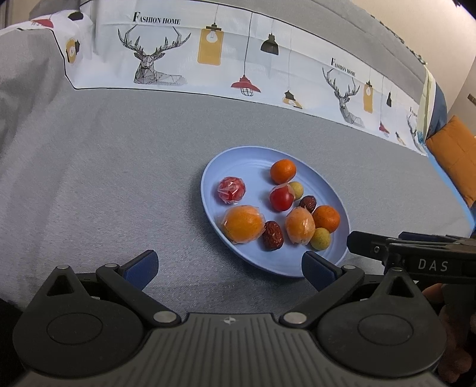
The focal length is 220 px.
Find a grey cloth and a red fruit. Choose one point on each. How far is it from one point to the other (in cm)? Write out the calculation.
Grey cloth: pixel (101, 171), depth ≈ 24.3 cm
Red fruit: pixel (281, 196), depth ≈ 26.7 cm
Gap in the image plane ≈ 22.8 cm
Depth gap = 26.7 - 24.3 = 2.4 cm
Distance = √(gap in the image plane² + depth gap²) = √(22.8² + 2.4²) = 22.9 cm
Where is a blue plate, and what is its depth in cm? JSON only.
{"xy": [247, 163], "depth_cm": 31.6}
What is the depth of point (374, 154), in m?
0.538
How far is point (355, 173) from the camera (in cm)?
42.5
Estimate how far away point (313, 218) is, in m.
0.268
